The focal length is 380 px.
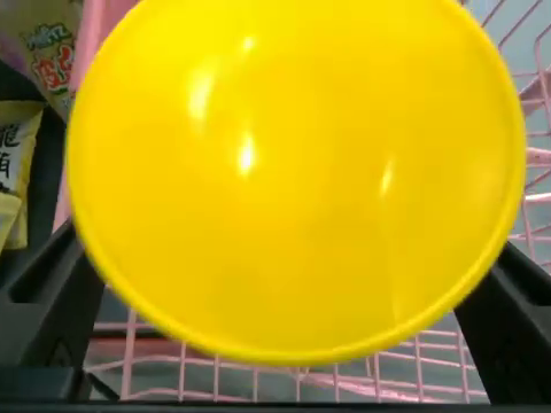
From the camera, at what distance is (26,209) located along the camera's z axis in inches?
16.67

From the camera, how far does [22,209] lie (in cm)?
41.3

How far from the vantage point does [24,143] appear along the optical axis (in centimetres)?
42.8

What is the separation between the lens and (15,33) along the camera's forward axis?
0.280 meters

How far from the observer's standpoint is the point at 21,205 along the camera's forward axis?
16.25 inches

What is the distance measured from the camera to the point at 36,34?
0.276 metres

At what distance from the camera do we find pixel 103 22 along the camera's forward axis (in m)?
0.195

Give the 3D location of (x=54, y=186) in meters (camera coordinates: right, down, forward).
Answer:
(-0.266, -0.024, 0.432)

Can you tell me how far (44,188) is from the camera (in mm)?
431

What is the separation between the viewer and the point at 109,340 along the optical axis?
36.9cm
